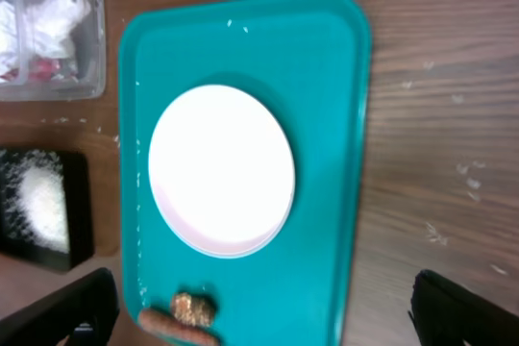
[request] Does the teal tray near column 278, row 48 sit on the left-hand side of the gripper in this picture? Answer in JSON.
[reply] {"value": false}
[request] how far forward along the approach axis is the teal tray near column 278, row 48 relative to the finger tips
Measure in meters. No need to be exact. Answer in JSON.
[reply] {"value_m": 0.26}
